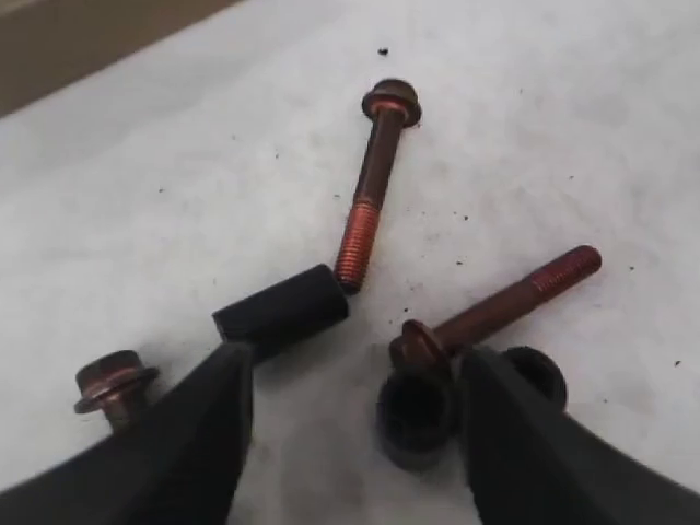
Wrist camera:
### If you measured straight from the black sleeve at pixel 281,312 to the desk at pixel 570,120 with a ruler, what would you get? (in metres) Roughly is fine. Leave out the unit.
0.13

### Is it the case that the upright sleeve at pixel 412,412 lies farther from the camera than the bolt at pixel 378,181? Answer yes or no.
No.

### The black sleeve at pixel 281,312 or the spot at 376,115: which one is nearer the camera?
black sleeve at pixel 281,312

